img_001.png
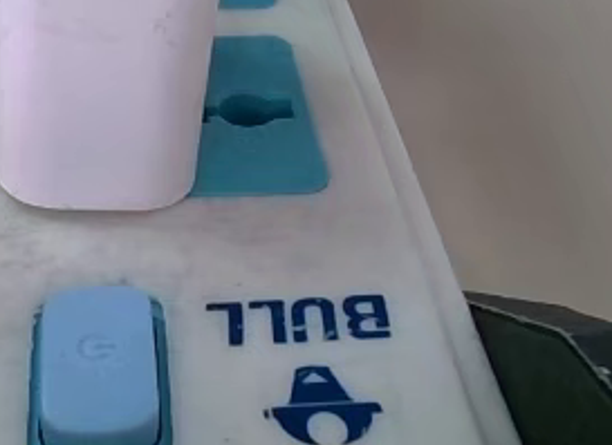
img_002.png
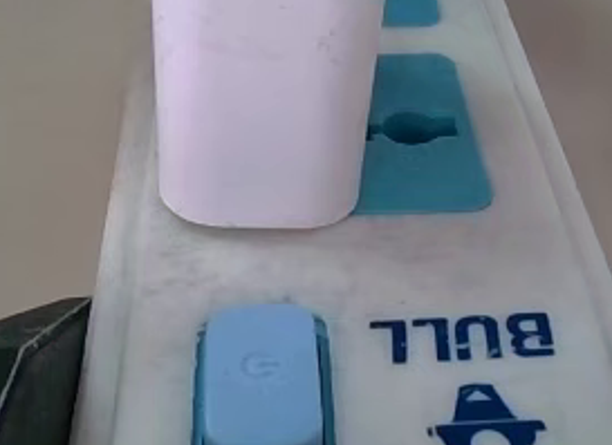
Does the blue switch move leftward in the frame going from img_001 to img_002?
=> no
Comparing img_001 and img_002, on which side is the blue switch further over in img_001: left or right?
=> left
